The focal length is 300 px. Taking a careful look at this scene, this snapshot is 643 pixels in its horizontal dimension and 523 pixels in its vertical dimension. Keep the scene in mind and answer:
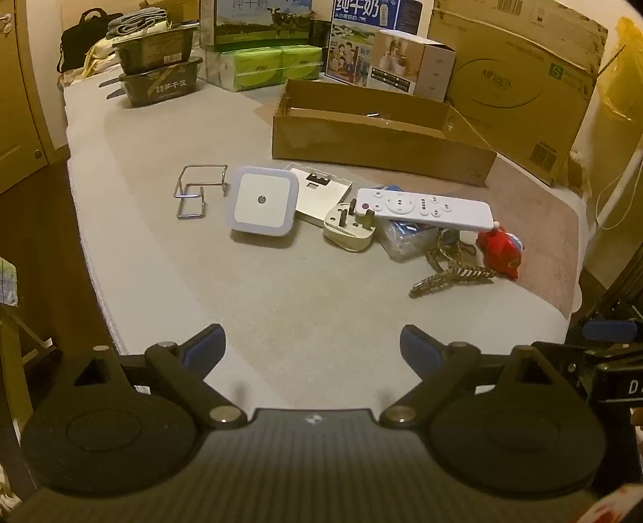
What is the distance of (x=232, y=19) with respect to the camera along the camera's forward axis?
0.513m

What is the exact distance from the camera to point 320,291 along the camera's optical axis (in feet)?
0.852

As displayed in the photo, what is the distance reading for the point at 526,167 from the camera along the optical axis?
1.670ft

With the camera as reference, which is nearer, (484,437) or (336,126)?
(484,437)

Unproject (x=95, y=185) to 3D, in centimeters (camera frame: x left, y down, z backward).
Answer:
(31.0, -9.8, -33.6)

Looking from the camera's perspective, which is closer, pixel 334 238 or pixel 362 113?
pixel 334 238

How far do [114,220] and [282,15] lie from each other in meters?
0.643

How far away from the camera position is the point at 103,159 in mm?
380

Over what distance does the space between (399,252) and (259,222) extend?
0.456 ft

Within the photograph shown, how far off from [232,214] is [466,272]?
240 millimetres

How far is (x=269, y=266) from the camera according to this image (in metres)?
0.273

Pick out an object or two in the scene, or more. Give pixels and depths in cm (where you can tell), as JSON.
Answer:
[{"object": "red toy", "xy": [501, 251], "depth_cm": 27.8}, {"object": "square white night light", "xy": [263, 200], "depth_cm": 27.8}, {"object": "white remote", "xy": [426, 208], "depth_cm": 28.2}, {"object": "shallow open cardboard box", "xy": [377, 138], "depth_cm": 37.3}, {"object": "clear bag", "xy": [404, 236]}, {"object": "beige plug", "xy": [351, 228], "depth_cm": 29.2}]

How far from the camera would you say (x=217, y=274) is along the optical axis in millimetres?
259

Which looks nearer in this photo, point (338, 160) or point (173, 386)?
point (173, 386)

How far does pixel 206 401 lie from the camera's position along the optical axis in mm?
64

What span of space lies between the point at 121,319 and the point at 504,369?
26.5 centimetres

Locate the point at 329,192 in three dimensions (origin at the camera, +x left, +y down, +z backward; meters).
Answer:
(-0.020, -0.074, -0.357)

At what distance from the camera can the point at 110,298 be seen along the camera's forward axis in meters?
0.227
